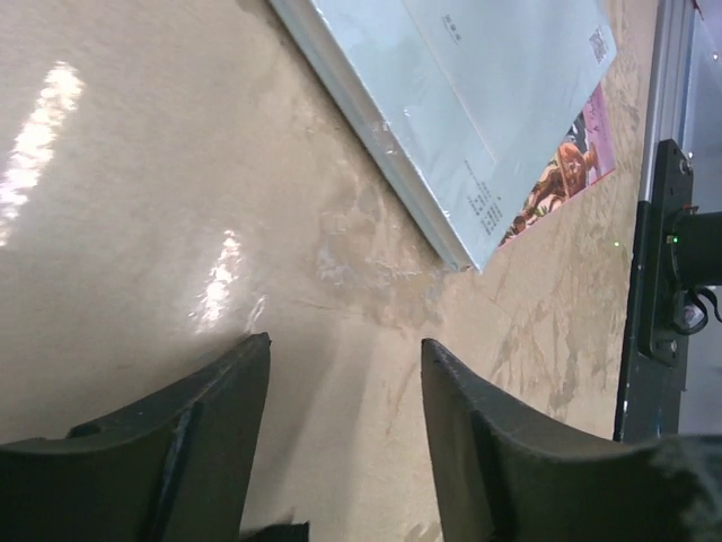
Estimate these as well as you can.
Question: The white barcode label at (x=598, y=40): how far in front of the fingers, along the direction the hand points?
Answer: 21.1 centimetres.

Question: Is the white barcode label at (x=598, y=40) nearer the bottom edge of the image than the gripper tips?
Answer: No.

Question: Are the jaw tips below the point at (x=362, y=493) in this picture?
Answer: No.

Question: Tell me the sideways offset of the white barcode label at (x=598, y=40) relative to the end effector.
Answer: Right by 15.5 centimetres.

